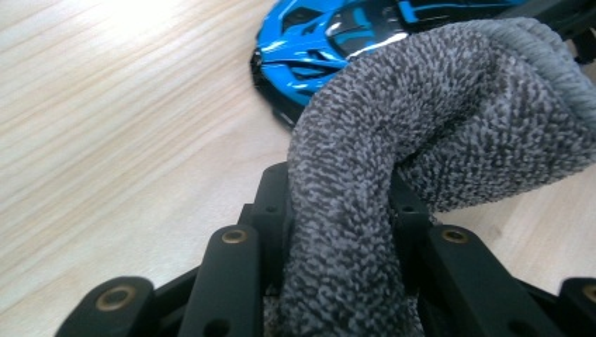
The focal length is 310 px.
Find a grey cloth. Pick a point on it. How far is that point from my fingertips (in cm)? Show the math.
Where the fingertips would meet: at (324, 188), depth ≈ 11.4 cm
Grey cloth: at (422, 120), depth ≈ 7.8 cm
Forward = object depth - fingertip depth = 7.8 - 11.4 = -3.6 cm
Right of the fingertips ≈ 2.2 cm
Down from the fingertips ≈ -2.0 cm
Distance = sqrt(forward^2 + right^2 + down^2) = sqrt((-3.6)^2 + 2.2^2 + (-2.0)^2) = 4.7 cm
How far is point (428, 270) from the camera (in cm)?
6.6
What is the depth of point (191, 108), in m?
0.135
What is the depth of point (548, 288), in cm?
12.5
